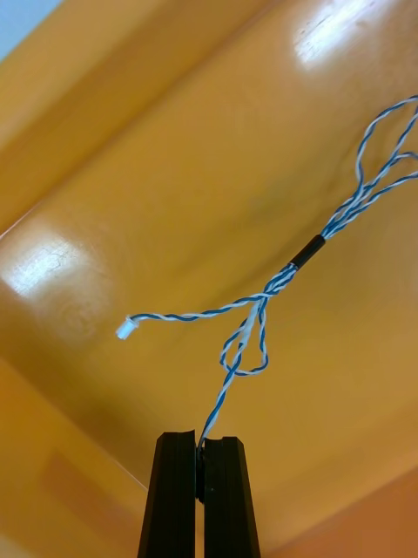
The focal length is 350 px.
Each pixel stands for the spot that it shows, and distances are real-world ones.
Prompt: How far off is point 333,411 from point 224,123? Roughly is fine.
Response: 17 centimeters

Prompt: How far off is point 273,377 from the yellow bin located at 131,174? Roughly is fine.
Response: 13 centimeters

Prompt: How far off is point 29,406 from point 60,227? Roughly is fine.
Response: 10 centimeters

Prompt: How far off is point 283,61 from point 119,176? Roughly is fine.
Response: 9 centimeters

Prompt: What distance is the yellow bin located at 131,174 from the camera at? Roughly is fine.
Response: 16 centimeters

Prompt: Point 119,176 is how far from the camera? Roughly is fine.
Response: 16 centimeters

Prompt: Let me know the depth of point 273,377. Roughly is fine.
Response: 19 centimeters

